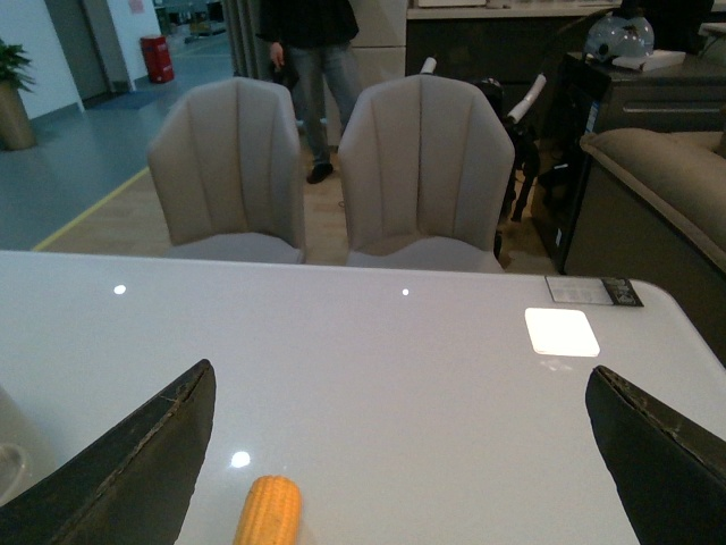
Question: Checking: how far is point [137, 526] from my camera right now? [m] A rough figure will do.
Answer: approximately 0.07 m

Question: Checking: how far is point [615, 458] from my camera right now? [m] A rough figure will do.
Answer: approximately 0.09 m

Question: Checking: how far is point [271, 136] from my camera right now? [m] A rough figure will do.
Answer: approximately 1.14 m

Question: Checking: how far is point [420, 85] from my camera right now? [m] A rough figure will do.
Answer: approximately 1.09 m

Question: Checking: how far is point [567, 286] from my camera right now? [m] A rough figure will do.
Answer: approximately 0.74 m

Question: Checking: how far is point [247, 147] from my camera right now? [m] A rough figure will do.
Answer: approximately 1.17 m

